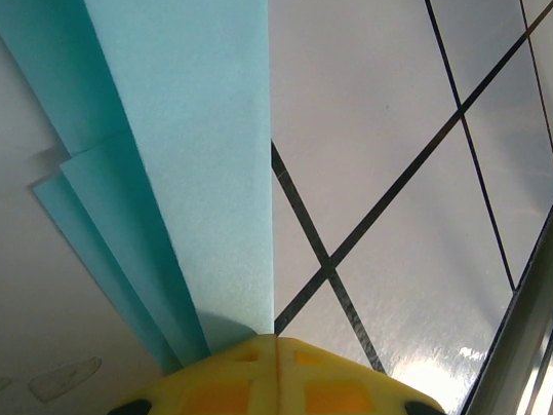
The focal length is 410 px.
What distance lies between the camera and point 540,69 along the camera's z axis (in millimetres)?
239

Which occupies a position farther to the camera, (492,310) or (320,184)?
(492,310)

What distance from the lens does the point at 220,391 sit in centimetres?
7.1

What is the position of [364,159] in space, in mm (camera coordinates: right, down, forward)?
(27, -15, 125)

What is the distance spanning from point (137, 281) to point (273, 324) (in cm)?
3.5

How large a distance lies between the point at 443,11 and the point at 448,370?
14.1 cm

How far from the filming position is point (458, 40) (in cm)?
16.9

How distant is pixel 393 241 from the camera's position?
0.135 meters

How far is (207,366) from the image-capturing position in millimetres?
76

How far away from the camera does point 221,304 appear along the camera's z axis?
0.275 ft

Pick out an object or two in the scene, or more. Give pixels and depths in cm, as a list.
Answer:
- paper (186, 116): 7.7 cm

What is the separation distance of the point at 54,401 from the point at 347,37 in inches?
4.53

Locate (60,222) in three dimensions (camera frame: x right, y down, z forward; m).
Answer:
(-0.037, 0.003, 0.068)

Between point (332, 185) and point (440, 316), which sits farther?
point (440, 316)

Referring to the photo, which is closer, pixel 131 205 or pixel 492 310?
pixel 131 205

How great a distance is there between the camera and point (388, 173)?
13.3 cm

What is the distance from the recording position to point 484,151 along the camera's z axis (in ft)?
0.607

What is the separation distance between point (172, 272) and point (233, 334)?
0.065 feet
